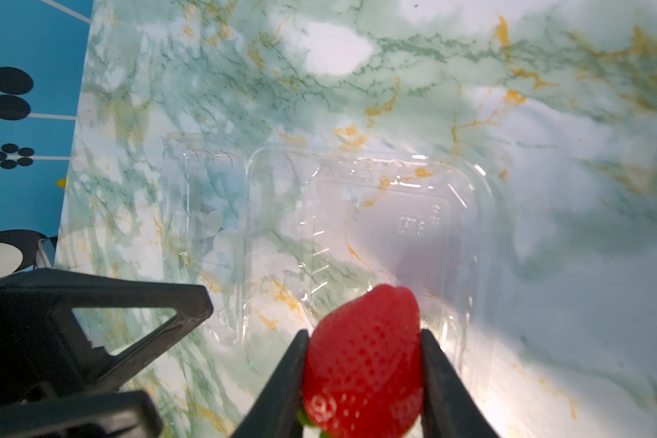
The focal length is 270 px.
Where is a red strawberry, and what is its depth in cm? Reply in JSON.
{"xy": [364, 365], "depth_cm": 7.5}
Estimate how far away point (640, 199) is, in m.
0.081
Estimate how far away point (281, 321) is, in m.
0.151
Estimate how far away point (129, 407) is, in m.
0.073
